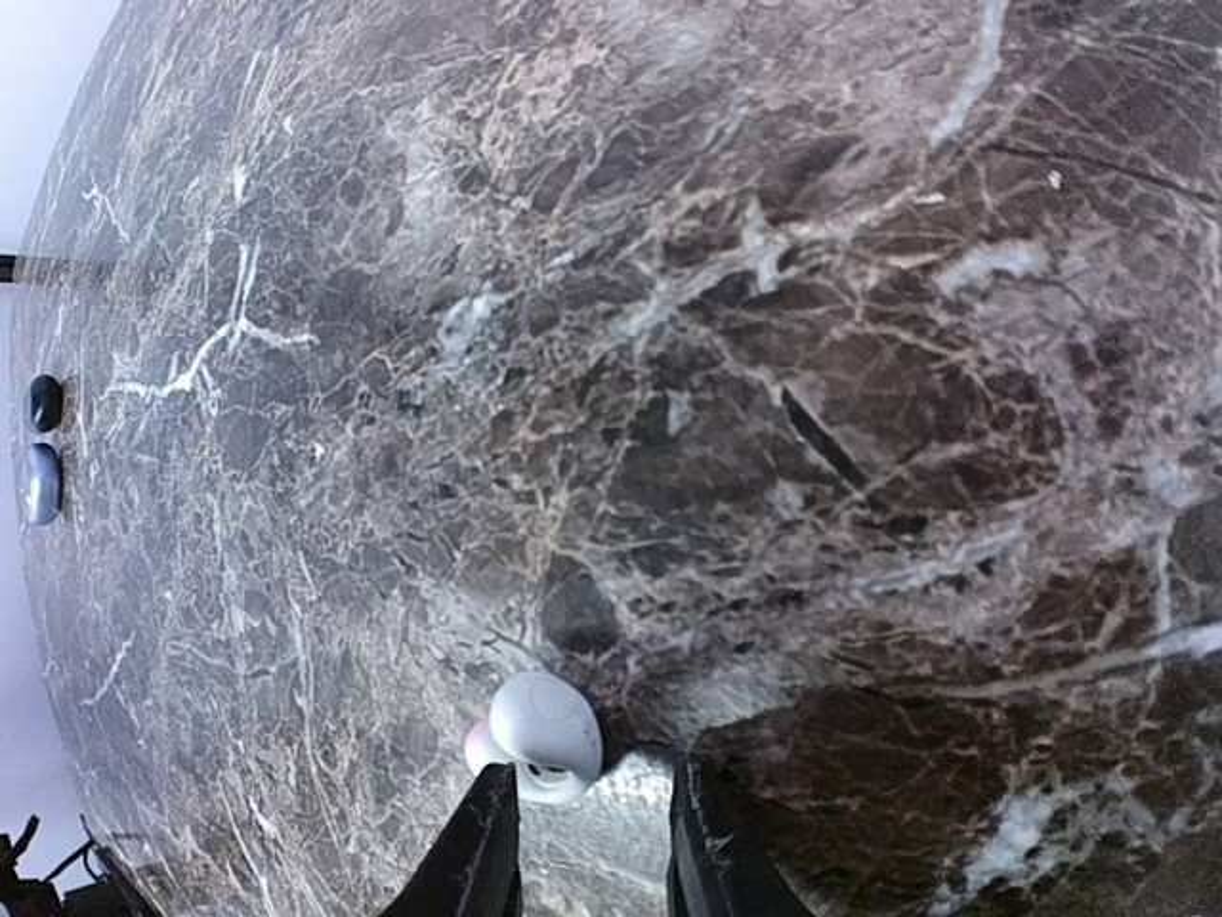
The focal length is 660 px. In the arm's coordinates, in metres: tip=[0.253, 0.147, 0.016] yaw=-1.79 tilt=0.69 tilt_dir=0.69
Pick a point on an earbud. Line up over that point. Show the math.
Earbud: at (541, 730)
Spot straight below the gripper: (628, 766)
Offset right in the picture ≈ -0.012 m
Offset up in the picture ≈ 0.008 m
Picture right, in the arm's axes = (cos(yaw), sin(yaw)) = (cos(-1.79), sin(-1.79)) = (-0.217, -0.976)
Picture up, in the arm's axes = (-sin(yaw), cos(yaw)) = (0.976, -0.217)
Move = offset right * picture right + offset up * picture up = -0.012 * (-0.217, -0.976) + 0.008 * (0.976, -0.217) = (0.010, 0.010) m
Goal = tip + move = (0.253, 0.147) + (0.010, 0.010) = (0.263, 0.157) m
Length of the move = sqrt(0.010^2 + 0.010^2) = 0.014 m
Lined up already (within 0.02 m)? 0.014 < 0.02, so yes
